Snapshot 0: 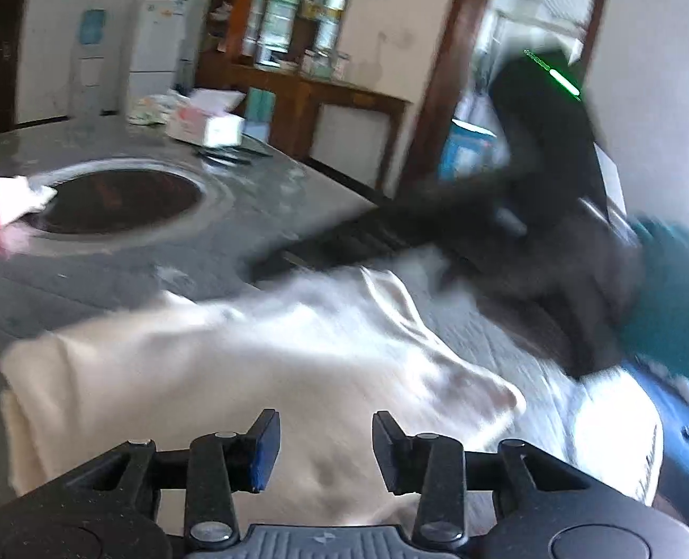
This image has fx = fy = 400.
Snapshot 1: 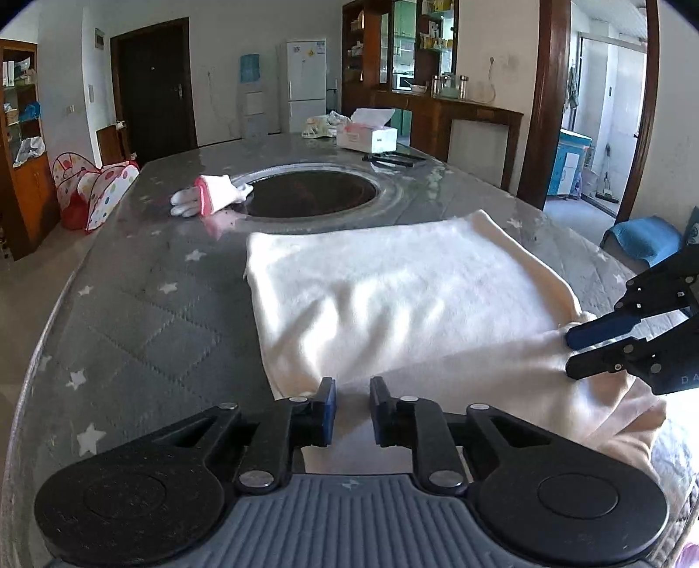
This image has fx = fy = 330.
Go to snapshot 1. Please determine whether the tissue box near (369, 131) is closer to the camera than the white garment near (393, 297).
no

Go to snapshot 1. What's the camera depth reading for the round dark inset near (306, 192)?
The camera is 0.47 m from the round dark inset near (306, 192).

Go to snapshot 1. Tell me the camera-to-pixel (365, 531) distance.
Looks like 0.05 m.

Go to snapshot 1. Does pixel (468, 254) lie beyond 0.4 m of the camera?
no

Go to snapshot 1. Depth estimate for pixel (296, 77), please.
Estimated at 3.12 m.

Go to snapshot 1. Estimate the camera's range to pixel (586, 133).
That's 2.58 m.

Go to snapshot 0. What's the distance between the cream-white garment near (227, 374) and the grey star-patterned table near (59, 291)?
Looks like 0.17 m.

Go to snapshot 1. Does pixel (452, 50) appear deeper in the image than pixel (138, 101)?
no

